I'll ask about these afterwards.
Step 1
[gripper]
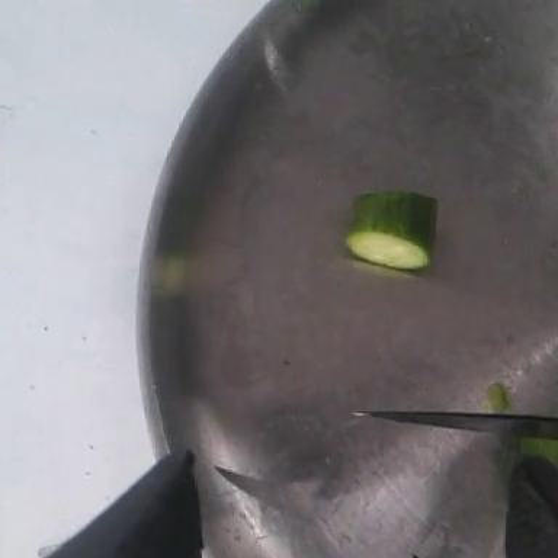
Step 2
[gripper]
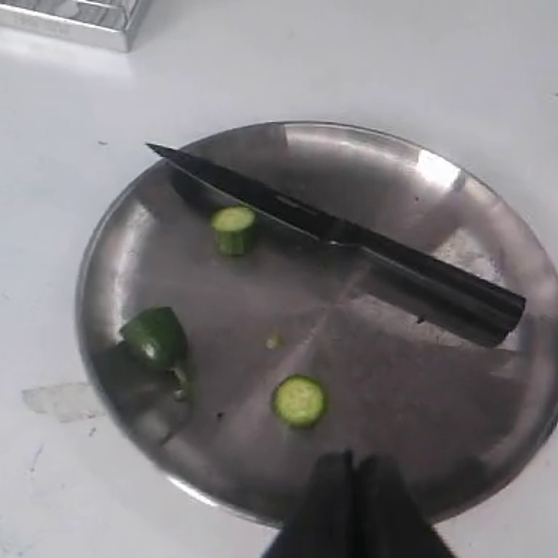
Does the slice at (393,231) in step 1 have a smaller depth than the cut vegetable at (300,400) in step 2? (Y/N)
Y
